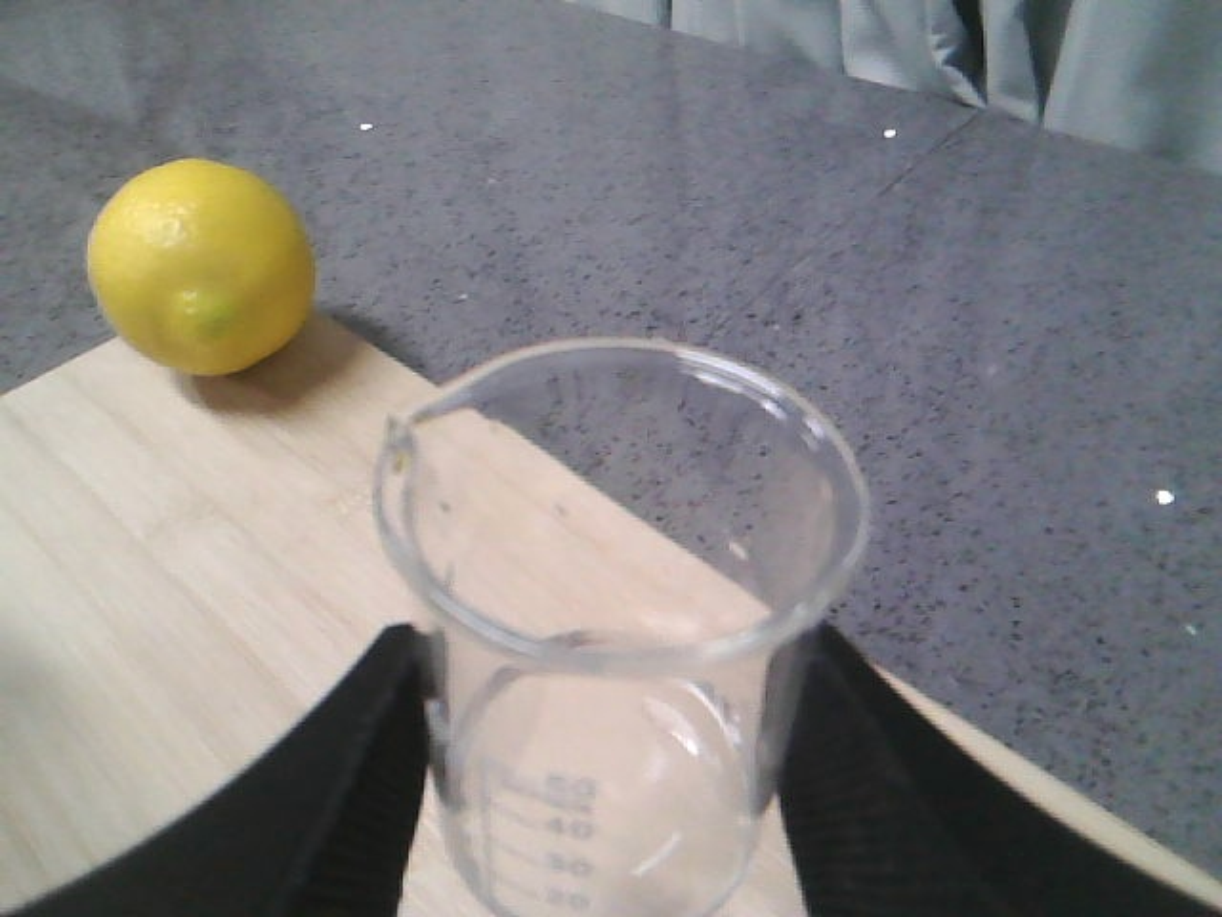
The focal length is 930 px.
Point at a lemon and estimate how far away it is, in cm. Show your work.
Pixel: (201, 262)
Opposite edges: (104, 315), (297, 218)
Apparent size = sqrt((297 - 104)**2 + (315 - 218)**2) = 216 px
True size ~ 6.3 cm
Distance from the camera = focal length * true size / apparent size = 930 * 6.3 / 216 = 27.1 cm
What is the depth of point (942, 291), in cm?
36.3
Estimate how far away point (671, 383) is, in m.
0.10
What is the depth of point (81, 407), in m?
0.30
